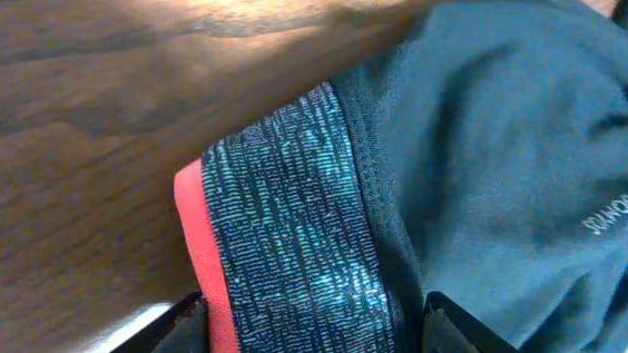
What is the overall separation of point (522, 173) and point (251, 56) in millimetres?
146

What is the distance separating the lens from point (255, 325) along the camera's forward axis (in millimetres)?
90

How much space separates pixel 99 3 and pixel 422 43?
11.4cm

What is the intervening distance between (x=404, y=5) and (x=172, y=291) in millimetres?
134

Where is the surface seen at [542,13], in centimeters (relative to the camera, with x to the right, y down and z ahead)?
(11.7, -8.3, 18.6)

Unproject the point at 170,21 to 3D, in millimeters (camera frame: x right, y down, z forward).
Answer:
(-40, -43, 101)

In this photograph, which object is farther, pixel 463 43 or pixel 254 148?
pixel 463 43

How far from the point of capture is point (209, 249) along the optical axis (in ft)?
0.301

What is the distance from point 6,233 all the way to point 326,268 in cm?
7.8

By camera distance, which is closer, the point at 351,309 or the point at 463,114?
the point at 351,309

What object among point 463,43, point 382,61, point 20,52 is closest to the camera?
point 20,52

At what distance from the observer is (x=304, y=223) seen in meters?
0.095

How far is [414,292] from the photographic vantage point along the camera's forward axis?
0.324 feet

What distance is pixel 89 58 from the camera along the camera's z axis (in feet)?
0.299

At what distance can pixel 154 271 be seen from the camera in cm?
10.2

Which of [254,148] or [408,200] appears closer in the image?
[254,148]

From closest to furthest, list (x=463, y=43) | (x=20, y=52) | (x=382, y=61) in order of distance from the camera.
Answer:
1. (x=20, y=52)
2. (x=382, y=61)
3. (x=463, y=43)

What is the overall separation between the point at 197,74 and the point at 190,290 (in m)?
0.064

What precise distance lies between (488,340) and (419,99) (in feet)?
0.350

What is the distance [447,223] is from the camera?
0.156m

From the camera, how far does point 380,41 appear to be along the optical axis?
14.0 cm

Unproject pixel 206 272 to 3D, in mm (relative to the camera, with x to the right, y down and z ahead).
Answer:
(-27, 24, 91)

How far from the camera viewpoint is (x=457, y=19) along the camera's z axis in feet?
0.515
